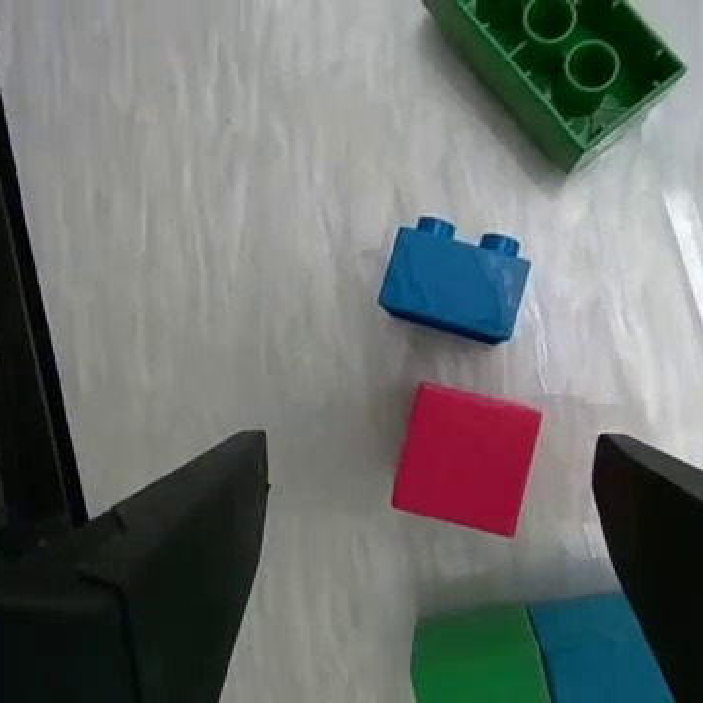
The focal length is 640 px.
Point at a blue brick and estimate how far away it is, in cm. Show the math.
Position in the image: (455, 278)
Endpoints: (389, 261), (521, 296)
Span in the image = √((521 − 389)² + (296 − 261)²) = 137 px
Actual span ≈ 3.1 cm
Depth = focal length × actual span ÷ span in the image = 640 × 3.1 ÷ 137 = 14.5 cm
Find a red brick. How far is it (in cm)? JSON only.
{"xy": [467, 459], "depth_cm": 14.5}
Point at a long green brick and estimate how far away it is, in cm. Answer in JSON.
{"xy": [559, 65], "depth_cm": 15.8}
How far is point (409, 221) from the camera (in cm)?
17.8
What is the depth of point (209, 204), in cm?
18.3
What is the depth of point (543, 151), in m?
0.172
